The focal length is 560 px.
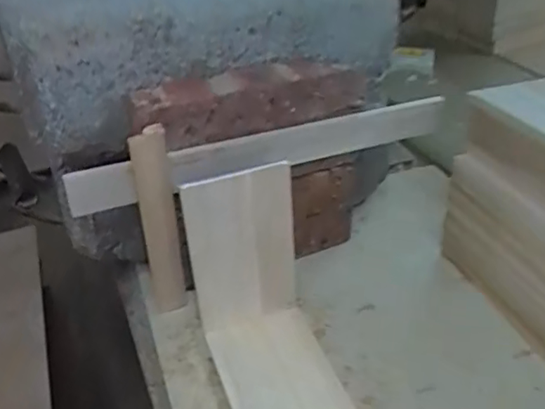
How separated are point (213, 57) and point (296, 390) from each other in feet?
0.925

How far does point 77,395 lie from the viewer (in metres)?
1.268

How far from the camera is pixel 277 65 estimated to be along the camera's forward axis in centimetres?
50.5

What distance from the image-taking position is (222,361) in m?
0.483

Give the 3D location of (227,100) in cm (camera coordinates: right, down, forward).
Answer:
(-3.6, -8.3, 44.8)

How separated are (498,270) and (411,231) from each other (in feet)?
0.355

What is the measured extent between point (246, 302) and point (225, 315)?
2.7 cm

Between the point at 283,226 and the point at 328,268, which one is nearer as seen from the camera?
the point at 283,226

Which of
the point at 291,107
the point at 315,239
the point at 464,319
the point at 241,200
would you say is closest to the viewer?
the point at 241,200

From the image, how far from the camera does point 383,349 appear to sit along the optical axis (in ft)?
1.617

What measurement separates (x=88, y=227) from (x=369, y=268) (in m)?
0.292

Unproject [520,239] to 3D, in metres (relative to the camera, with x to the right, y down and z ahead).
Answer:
(0.212, 0.030, 0.479)

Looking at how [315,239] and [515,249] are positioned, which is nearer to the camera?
[515,249]

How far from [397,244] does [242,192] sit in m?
0.244

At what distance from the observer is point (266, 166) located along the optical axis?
0.444 metres

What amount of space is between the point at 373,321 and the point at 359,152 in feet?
0.524

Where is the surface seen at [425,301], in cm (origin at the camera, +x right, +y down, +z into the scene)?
(15.0, 9.6, 55.2)

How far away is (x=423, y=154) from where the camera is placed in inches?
27.89

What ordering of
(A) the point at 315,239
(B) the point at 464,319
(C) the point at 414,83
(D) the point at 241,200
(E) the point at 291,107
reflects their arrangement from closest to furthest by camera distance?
(D) the point at 241,200 < (E) the point at 291,107 < (B) the point at 464,319 < (A) the point at 315,239 < (C) the point at 414,83

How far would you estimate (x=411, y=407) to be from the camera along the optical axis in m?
0.443

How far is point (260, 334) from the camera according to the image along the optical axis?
489 millimetres

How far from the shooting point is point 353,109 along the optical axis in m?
0.520

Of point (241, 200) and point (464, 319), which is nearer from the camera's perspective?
point (241, 200)
